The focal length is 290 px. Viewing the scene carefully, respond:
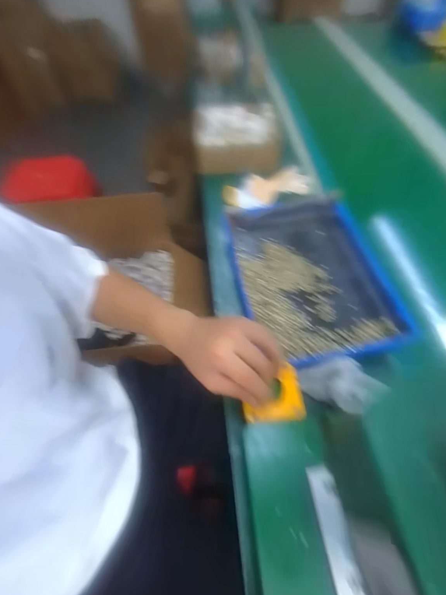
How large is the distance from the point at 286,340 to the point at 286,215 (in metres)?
0.28

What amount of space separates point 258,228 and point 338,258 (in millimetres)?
169

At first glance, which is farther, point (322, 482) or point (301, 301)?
point (301, 301)

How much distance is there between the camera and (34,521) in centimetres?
28.2

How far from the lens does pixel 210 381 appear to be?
0.34 meters

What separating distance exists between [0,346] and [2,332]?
1.1 centimetres

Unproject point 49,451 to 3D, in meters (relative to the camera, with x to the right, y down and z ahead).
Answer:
(-0.173, 0.154, 0.305)

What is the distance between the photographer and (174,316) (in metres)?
0.40

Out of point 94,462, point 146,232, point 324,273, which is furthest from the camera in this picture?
point 146,232

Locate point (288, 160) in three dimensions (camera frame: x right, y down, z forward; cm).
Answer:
(17.9, -36.0, 73.4)

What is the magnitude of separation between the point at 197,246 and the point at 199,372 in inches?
45.91

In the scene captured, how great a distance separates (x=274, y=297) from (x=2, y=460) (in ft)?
1.27

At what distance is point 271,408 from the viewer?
0.34 meters

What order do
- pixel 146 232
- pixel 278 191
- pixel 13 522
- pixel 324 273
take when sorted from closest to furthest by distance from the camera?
pixel 13 522
pixel 324 273
pixel 278 191
pixel 146 232

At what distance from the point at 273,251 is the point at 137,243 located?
1.11 meters

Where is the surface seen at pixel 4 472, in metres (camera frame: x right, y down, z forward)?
(-0.177, 0.142, 0.249)

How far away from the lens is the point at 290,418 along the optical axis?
0.34m

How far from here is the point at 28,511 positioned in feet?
0.90

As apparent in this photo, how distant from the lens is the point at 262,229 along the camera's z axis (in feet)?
1.92

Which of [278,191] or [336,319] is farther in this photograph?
[278,191]

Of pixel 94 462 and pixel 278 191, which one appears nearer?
pixel 94 462

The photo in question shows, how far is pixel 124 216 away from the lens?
149.3cm

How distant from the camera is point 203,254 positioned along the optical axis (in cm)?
143.4
